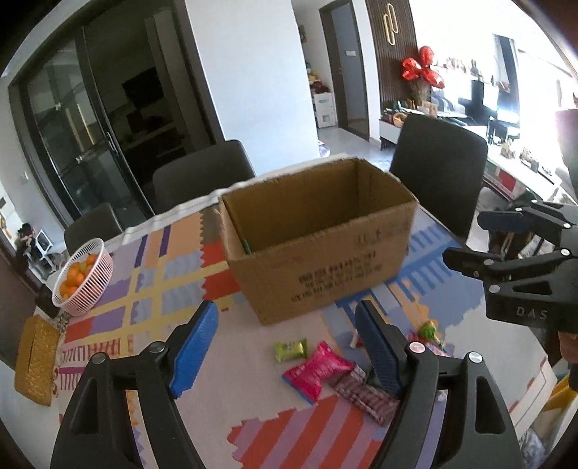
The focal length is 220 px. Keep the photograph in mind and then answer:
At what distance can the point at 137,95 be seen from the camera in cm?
214.5

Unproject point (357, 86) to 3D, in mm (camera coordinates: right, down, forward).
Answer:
(1036, -2309, 2492)

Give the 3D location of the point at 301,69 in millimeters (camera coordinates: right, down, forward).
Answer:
(89, -1054, 1023)

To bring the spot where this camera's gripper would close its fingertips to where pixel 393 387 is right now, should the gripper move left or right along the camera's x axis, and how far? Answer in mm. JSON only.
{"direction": "right", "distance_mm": 39}

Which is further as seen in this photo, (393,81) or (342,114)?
(342,114)

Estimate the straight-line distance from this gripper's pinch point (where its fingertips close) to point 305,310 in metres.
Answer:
0.184

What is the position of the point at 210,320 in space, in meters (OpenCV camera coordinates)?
(-0.038, 0.038, 0.103)

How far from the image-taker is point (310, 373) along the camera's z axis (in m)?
0.229

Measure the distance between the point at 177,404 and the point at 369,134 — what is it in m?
2.999

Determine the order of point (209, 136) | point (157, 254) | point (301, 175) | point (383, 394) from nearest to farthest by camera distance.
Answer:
1. point (383, 394)
2. point (301, 175)
3. point (157, 254)
4. point (209, 136)

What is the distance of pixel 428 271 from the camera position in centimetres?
31.8

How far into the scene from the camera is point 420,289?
0.299 m

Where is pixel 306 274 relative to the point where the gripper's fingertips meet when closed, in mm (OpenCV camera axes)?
(23, -3, 116)

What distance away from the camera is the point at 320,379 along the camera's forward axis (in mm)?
233

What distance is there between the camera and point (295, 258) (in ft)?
0.739

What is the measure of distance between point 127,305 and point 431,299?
22.88 inches

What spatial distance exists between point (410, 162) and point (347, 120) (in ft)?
9.866

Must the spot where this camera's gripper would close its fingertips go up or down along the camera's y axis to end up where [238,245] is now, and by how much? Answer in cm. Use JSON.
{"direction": "up", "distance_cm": 3.4}

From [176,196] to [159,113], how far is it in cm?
291.6

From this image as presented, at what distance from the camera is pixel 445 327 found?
0.245 metres

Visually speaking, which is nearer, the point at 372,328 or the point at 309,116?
the point at 372,328

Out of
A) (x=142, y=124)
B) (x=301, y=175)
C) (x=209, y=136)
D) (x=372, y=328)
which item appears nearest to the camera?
(x=372, y=328)

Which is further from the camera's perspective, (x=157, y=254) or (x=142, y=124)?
(x=142, y=124)

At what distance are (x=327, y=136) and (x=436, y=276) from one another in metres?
3.083

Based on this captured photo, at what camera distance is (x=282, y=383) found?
0.247 m

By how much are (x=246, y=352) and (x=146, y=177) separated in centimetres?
348.3

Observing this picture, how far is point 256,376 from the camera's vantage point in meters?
0.259
